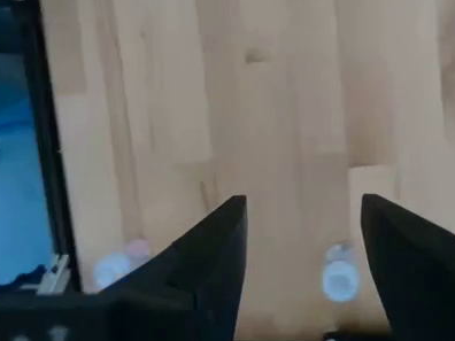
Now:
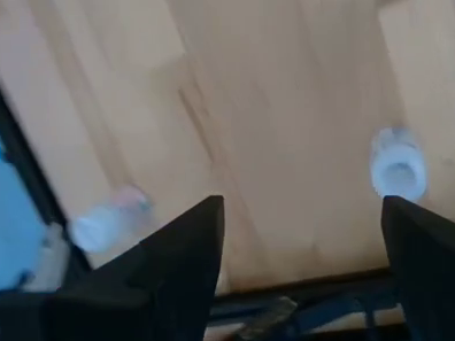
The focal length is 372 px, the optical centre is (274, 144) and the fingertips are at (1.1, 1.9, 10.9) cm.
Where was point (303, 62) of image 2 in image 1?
[293, 186]
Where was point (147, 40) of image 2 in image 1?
[188, 143]
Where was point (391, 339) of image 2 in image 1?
out of view
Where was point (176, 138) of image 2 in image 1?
[188, 215]
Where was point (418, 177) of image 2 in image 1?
[352, 289]
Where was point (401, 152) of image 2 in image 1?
[344, 268]
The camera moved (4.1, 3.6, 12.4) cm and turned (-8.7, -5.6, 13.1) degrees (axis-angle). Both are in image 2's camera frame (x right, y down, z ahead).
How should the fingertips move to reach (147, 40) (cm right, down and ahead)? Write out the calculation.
Match in image 1: (188, 143)
Lens distortion: small
Without the rotation = (188, 143) rotated by (8.7, 5.6, -13.1) degrees = (220, 102)
Shift in x = 220 - 147 = 73 px
Pixels from centre = 220 - 274 = -54 px
Depth = (focal length × move right - pixels from centre × move ahead) / shift = (372 × 4.1 - (-54) × 12.4) / 73 = (1525.2 - (-669.6)) / 73 = 2194.8 / 73 = 30.1 cm
Right of the camera = (x - centre x) × depth / focal length = (147 - 274) × 30.1 / 372 = -10.3 cm
Down from the camera = (y - centre y) × depth / focal length = (40 - 144) × 30.1 / 372 = -8.4 cm
From the fingertips = (right, down, depth) - fingertips = (-10.3, -8.4, 30.1) - (1.1, 1.9, 10.9) = (-11.4, -10.3, 19.2) cm
Between the fingers? no
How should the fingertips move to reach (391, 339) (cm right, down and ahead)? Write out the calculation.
Match in image 1: out of view, so can't triangulate
Estimated depth ≈ 29.2 cm
Right of the camera ≈ 9.3 cm
Down from the camera ≈ 15.5 cm
From the fingertips = (right, down, depth) - fingertips = (9.3, 15.5, 29.2) - (1.1, 1.9, 10.9) = (8.2, 13.6, 18.3) cm
Between the fingers? no
